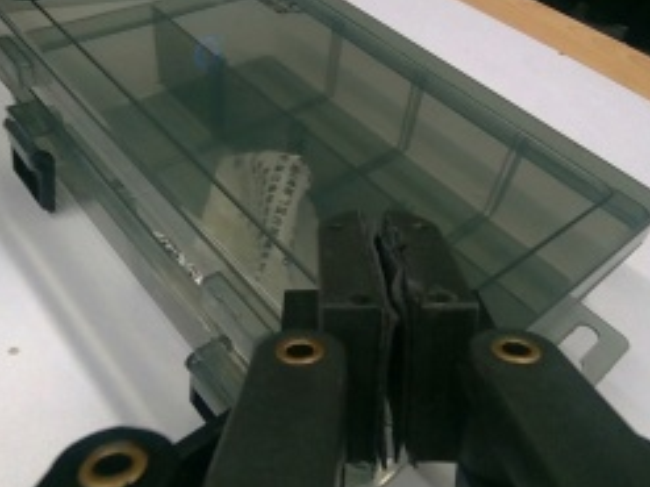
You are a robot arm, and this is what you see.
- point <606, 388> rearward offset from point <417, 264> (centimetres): 9.9
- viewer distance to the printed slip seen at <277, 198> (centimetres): 16.5
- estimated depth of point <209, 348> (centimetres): 13.0
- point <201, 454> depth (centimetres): 6.2
